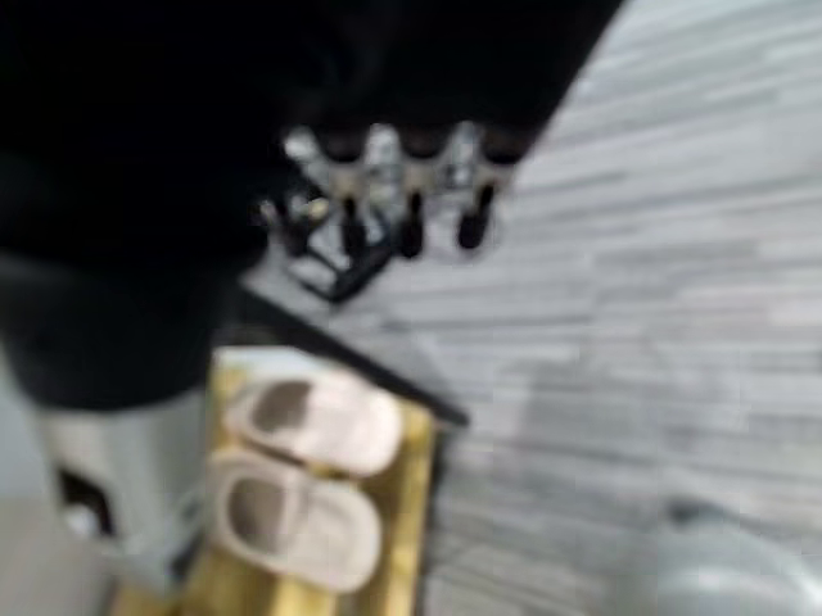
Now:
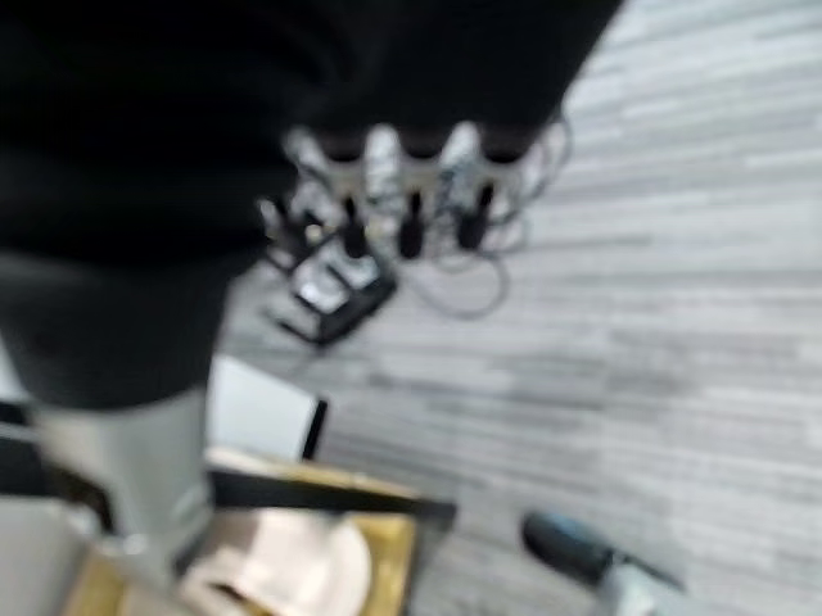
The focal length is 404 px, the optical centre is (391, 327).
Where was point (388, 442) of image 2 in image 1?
[404, 376]
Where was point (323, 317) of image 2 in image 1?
[338, 275]
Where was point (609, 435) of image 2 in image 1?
[597, 342]
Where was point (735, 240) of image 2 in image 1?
[699, 164]
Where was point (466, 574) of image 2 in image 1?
[481, 472]
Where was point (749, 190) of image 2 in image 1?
[709, 120]
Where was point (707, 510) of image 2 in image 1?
[685, 390]
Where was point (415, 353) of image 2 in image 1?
[422, 298]
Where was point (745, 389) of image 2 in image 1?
[714, 287]
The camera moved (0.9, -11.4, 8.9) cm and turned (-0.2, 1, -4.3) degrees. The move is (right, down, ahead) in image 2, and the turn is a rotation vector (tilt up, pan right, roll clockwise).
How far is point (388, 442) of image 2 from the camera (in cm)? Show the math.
Same point in image 1: (404, 376)
Lens distortion: small
Corrected for the turn = (404, 376) rotated by (0.2, -1, 4.3) degrees = (393, 375)
Disparity in y = 375 - 442 = -67 px
Pixels from centre = 375 - 327 = 48 px
Depth = (focal length * move down - pixels from centre * move ahead) / disparity = (404 * (-11.4) - 48 * 8.9) / (-67) = (-4605.6 - 427.2) / (-67) = -5032.8 / (-67) = 75.1 cm
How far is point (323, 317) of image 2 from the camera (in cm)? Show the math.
Same point in image 1: (338, 275)
Lens distortion: small
Corrected for the turn = (338, 275) rotated by (0.2, -1, 4.3) degrees = (335, 269)
Disparity in y = 269 - 317 = -48 px
Pixels from centre = 269 - 327 = -58 px
Depth = (focal length * move down - pixels from centre * move ahead) / disparity = (404 * (-11.4) - (-58) * 8.9) / (-48) = (-4605.6 - (-516.2)) / (-48) = -4089.4 / (-48) = 85.2 cm
